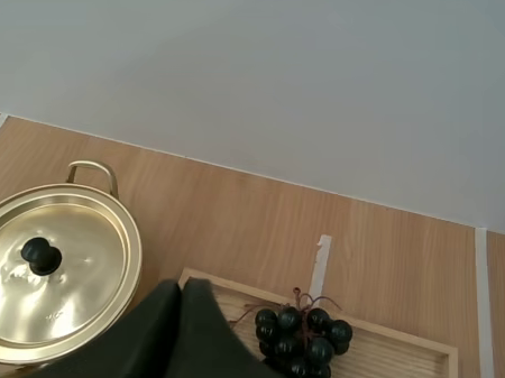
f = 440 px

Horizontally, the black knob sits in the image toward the left.
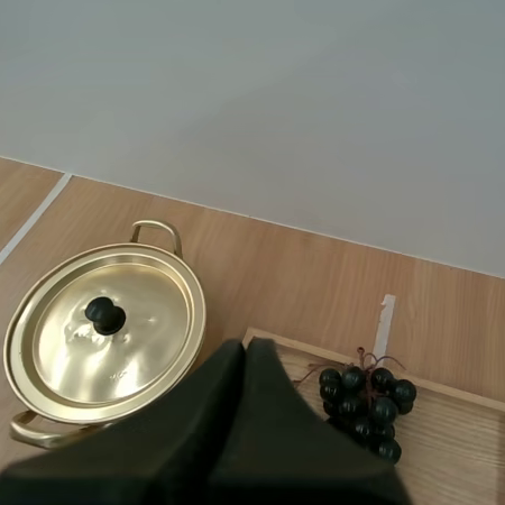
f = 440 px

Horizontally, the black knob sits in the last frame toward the left.
